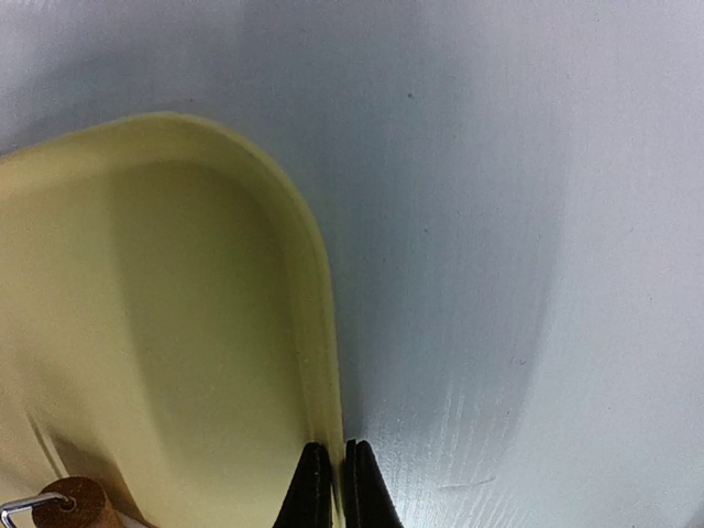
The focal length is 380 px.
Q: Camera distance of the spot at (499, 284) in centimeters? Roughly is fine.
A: 8 cm
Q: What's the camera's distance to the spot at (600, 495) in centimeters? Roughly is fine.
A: 11 cm
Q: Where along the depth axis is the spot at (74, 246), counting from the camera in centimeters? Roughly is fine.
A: 8 cm
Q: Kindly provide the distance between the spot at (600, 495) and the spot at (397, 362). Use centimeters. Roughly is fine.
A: 12 cm
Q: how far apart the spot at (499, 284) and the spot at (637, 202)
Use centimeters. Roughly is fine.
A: 5 cm
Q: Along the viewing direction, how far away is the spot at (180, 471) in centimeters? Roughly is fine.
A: 10 cm
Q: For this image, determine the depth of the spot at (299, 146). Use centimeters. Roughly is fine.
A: 8 cm
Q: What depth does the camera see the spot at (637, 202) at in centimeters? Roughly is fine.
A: 8 cm
